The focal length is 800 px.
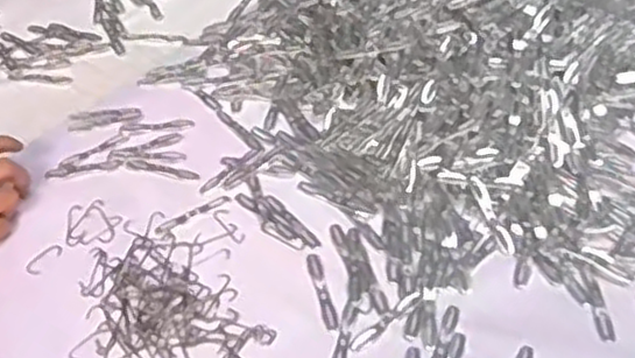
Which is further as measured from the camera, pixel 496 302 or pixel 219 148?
pixel 219 148

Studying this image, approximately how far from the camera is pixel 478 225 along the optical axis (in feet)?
2.202

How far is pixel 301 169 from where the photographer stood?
0.713 m

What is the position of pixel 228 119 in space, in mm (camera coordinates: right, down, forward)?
(-85, -57, 760)

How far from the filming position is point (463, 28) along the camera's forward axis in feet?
2.463

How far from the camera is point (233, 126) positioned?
0.753 metres

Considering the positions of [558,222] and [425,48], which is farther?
[425,48]

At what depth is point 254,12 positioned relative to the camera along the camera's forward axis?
85.9 centimetres

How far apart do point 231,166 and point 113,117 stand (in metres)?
0.137

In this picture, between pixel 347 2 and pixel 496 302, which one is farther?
pixel 347 2

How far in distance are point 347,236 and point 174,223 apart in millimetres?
148

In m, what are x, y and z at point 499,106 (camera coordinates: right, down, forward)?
(0.159, -0.064, 0.718)

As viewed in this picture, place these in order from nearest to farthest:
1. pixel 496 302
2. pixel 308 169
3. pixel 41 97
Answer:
pixel 496 302 < pixel 308 169 < pixel 41 97

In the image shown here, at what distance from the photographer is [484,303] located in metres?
0.625

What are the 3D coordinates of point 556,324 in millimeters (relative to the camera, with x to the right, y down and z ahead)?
(174, 106, 614)

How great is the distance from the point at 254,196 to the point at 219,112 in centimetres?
11.4

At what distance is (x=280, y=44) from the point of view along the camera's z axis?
0.815 metres

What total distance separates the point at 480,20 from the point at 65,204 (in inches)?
16.33

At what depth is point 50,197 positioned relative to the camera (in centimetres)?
69.6

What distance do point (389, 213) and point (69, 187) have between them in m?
0.286

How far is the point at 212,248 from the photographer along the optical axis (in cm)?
66.1

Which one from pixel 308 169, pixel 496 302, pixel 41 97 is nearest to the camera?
pixel 496 302

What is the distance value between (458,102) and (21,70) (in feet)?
1.475
